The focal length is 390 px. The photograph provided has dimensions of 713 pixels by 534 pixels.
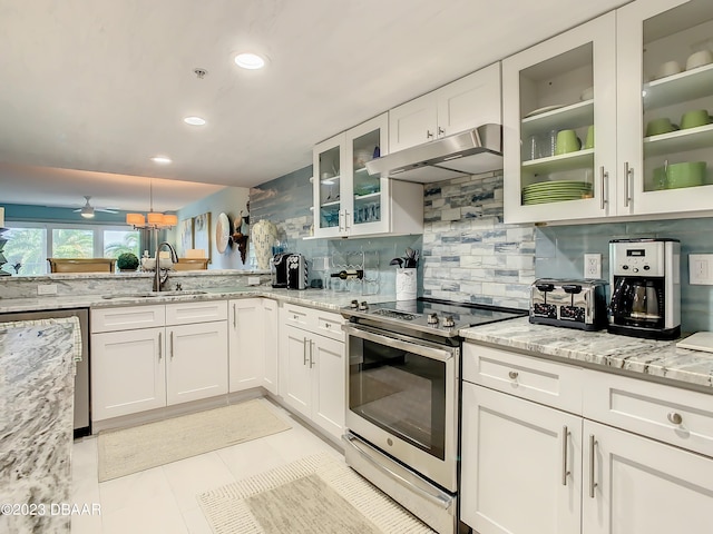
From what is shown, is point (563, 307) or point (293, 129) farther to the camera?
point (293, 129)

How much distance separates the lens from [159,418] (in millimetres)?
2975

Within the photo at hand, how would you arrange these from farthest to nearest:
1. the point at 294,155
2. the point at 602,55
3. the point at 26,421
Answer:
the point at 294,155, the point at 602,55, the point at 26,421

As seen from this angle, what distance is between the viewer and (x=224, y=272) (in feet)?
12.9

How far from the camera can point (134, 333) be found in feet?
9.25

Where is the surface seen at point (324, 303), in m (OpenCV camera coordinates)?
(-0.20, 0.23, 2.50)

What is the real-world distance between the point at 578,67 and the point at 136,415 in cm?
344

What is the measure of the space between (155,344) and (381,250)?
183 centimetres

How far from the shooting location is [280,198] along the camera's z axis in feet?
14.3

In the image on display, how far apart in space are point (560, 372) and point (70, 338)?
5.56 feet

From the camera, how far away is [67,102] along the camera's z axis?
2.26m

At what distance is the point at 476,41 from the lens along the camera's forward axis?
5.56ft

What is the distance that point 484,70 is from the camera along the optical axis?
1.91 m

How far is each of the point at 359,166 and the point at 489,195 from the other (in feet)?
3.11

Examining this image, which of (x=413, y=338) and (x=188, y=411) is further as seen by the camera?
(x=188, y=411)

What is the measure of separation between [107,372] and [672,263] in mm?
3242

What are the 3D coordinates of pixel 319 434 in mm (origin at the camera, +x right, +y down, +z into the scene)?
(-255, 1147, 2691)

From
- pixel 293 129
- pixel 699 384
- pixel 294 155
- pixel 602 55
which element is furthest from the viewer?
pixel 294 155

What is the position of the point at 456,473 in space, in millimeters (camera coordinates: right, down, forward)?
(423, 877, 1670)

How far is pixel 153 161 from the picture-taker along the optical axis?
362cm

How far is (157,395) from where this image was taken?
115 inches

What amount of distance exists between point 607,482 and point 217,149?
3.27 m

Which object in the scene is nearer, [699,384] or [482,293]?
[699,384]
